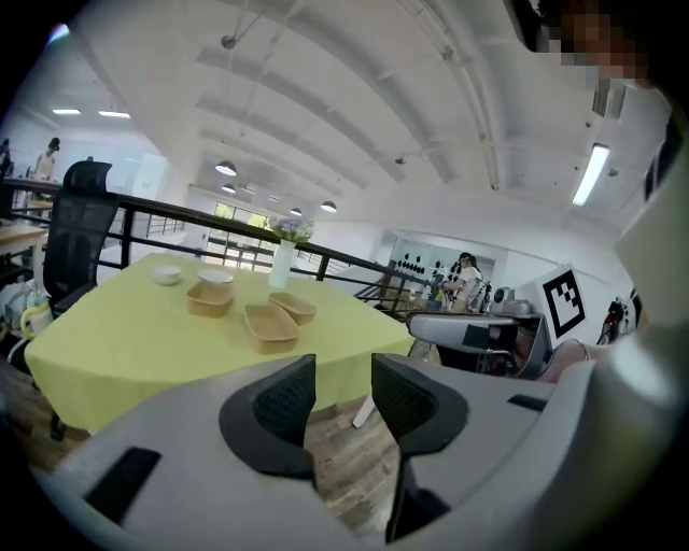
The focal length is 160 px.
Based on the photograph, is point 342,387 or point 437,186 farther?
point 437,186

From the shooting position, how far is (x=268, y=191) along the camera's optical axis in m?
5.778

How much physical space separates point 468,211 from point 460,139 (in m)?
1.705

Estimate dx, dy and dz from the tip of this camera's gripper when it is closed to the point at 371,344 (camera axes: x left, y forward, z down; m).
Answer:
(-0.078, 0.402, 0.184)

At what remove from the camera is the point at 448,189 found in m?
3.531

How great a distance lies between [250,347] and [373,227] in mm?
5391

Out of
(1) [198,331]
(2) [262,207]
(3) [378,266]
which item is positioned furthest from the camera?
(2) [262,207]

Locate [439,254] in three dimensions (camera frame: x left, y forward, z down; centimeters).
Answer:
(-323.9, 514.3, -67.6)

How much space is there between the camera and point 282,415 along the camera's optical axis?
0.069 metres

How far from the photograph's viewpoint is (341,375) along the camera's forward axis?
1.322 ft

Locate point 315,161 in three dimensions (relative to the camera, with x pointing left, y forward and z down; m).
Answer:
(0.924, 4.366, -3.450)

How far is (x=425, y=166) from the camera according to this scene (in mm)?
3218

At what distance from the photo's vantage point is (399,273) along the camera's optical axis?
2181 millimetres

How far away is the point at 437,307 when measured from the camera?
6.923 feet

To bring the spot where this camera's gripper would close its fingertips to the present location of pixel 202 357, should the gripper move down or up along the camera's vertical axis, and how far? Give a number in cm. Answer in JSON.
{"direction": "down", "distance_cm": 10.3}

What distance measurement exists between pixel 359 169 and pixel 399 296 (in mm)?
4050

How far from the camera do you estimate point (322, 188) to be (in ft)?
18.985

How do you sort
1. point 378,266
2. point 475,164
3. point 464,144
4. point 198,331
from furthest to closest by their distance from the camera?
1. point 475,164
2. point 464,144
3. point 378,266
4. point 198,331

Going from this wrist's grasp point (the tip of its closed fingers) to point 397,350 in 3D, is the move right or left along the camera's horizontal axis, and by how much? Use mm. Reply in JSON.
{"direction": "right", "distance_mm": 205}

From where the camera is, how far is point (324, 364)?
35.1 centimetres

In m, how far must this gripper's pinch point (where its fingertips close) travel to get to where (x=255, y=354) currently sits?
0.297

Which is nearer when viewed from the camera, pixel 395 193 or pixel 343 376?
pixel 343 376

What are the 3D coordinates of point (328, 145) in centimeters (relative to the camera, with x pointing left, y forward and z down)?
(45.5, 363.4, -340.5)

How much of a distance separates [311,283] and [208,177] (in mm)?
6519

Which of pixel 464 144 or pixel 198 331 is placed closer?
pixel 198 331

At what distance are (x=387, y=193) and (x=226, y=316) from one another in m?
5.393

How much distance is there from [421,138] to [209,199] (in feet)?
22.961
